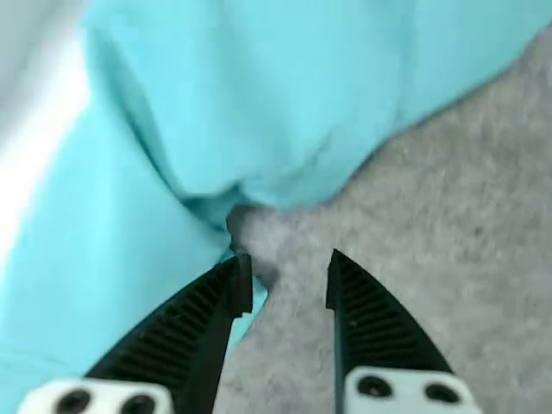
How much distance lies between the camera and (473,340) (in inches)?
7.58

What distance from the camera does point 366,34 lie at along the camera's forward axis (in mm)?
137

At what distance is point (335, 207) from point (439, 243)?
0.049 m

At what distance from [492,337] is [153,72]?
19.3 cm

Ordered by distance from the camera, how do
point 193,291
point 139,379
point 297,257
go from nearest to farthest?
point 139,379 → point 193,291 → point 297,257

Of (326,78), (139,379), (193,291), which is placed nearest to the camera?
(139,379)

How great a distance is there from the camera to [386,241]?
0.562 feet

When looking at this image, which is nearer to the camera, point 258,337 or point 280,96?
point 280,96

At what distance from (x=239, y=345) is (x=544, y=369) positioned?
0.517 feet

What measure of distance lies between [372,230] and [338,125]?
0.051m

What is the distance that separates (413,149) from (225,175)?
0.075 metres

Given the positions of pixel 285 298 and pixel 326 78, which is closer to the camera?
pixel 326 78

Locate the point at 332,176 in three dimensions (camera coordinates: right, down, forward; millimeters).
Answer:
(27, -11, 157)

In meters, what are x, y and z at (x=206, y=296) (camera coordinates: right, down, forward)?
(-0.017, 0.026, 0.111)

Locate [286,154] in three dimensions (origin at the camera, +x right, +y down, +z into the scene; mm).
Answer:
(8, -18, 147)

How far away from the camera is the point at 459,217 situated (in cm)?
16.7

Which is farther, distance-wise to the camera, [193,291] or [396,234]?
[396,234]

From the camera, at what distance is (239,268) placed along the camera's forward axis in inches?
4.85

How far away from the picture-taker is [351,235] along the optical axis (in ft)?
0.558

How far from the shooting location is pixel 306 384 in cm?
20.4

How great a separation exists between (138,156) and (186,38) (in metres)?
0.044

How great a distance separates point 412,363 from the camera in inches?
3.23

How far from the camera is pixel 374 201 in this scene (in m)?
0.164
